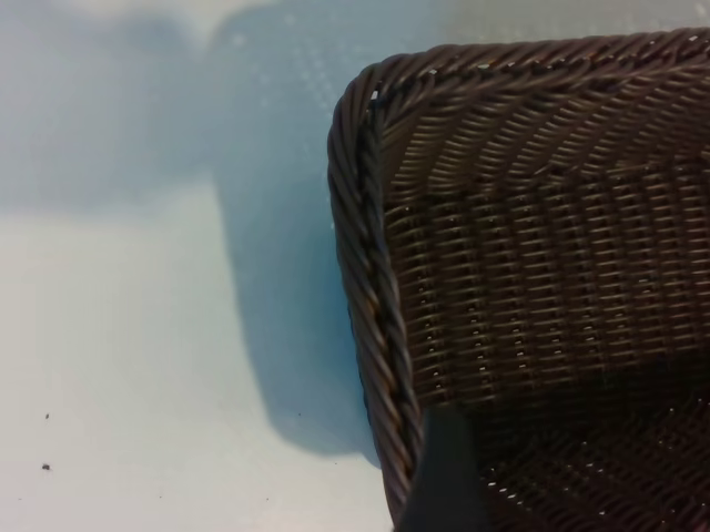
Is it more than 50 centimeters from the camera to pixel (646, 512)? No.
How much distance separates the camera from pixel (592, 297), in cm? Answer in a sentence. Pixel (592, 297) lies at roughly 27.8 centimeters from the camera.
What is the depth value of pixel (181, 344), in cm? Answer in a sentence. From the viewpoint of this photo, pixel (181, 344) is 24.4 centimeters away.
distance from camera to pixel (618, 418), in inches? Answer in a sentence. The distance between the lens and pixel (618, 418) is 10.9 inches.
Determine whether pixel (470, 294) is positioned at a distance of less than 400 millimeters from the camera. Yes.
